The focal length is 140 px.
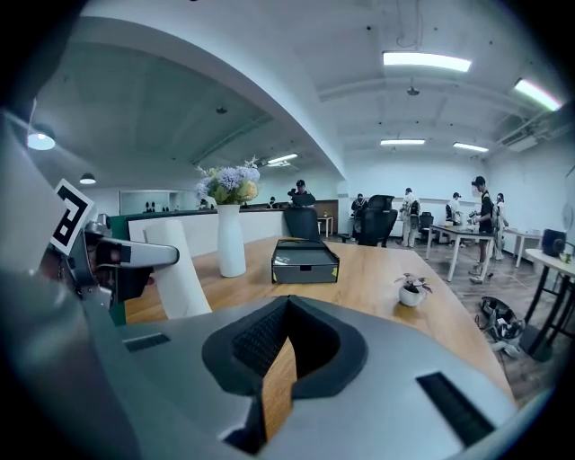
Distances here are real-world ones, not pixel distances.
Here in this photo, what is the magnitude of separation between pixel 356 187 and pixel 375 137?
69.16 inches

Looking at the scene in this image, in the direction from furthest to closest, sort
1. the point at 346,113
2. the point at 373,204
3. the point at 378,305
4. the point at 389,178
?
the point at 389,178
the point at 346,113
the point at 373,204
the point at 378,305

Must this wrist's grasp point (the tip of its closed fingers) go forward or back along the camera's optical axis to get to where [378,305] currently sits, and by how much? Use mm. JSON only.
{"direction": "forward", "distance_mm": 159}

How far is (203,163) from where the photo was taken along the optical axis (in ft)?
16.048

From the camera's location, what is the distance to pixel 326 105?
243.0cm

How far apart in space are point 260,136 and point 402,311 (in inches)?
188.67

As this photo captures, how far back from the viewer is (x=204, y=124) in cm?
274.3

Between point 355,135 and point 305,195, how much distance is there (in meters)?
3.793

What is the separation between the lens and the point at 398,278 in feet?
1.233

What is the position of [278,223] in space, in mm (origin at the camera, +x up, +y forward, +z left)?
(60, 1195, 83)

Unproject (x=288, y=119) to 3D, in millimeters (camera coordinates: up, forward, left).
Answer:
(1413, 1467, -6)

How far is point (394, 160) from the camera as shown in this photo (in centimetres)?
354.1

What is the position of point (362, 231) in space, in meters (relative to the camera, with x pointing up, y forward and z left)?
(-0.013, 1.334, -0.782)

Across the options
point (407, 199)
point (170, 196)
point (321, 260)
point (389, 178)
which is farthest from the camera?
point (170, 196)

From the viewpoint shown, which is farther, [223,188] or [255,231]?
[255,231]

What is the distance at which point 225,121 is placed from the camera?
2.808 metres

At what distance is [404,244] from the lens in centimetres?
313.3

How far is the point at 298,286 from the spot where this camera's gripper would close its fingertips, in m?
0.296

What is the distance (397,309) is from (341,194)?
4915 millimetres

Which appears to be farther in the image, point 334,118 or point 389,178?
point 389,178

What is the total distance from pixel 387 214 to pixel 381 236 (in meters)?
0.251

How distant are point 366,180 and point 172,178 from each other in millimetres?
7097

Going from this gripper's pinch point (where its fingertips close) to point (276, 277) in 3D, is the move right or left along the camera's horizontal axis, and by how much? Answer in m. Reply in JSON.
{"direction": "left", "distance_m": 0.029}

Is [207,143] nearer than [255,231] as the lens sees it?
No

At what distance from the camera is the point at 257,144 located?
163.96 inches

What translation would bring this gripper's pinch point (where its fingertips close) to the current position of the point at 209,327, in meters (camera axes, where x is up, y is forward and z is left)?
(0.001, -0.049, 0.035)

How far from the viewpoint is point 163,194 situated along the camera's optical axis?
4089mm
